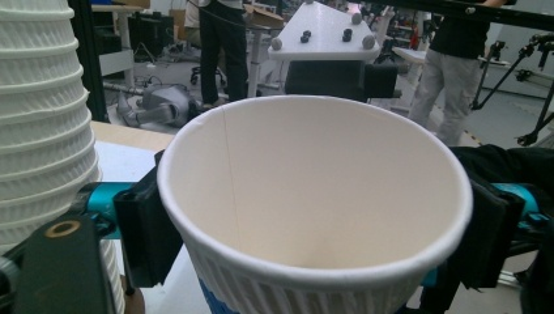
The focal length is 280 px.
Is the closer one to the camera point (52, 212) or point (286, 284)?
point (286, 284)

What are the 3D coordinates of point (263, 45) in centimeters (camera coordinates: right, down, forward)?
(-12.6, -110.9, 283.3)

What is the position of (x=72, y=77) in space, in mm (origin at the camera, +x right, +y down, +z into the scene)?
(-110, -42, 152)

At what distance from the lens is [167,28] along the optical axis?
4094 millimetres

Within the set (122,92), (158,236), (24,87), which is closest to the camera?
(158,236)

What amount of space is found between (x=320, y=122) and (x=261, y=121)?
2.0cm

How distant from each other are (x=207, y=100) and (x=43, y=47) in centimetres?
230.7

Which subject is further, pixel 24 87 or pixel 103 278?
pixel 24 87

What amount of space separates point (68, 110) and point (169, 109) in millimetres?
1852

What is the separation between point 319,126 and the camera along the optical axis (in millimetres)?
97

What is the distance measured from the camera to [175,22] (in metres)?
4.338

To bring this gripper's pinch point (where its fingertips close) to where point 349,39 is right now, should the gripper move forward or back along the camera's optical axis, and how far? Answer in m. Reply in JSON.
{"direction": "forward", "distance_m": 0.021}

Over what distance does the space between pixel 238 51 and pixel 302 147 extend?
228.4cm

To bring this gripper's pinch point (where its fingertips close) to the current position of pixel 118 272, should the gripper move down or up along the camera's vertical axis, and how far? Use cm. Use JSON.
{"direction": "down", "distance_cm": 9.4}

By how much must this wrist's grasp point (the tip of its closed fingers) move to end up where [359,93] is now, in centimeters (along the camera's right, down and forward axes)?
(3.0, -3.7, 2.4)

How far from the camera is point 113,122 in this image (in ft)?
6.266

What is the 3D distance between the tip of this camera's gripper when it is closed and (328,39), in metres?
0.069

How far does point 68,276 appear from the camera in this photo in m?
0.051

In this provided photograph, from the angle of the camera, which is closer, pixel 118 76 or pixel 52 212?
pixel 52 212

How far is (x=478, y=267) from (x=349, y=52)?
97mm

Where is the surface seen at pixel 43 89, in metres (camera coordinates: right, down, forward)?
(-0.114, -0.032, 0.138)

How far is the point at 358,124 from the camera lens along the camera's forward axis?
9.2cm

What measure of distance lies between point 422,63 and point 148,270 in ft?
9.030

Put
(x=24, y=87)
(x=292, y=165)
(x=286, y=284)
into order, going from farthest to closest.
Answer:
(x=24, y=87), (x=292, y=165), (x=286, y=284)

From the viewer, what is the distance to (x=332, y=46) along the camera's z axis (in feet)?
0.438

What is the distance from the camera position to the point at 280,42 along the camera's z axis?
5.57 inches

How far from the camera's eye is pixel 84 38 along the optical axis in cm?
115.2
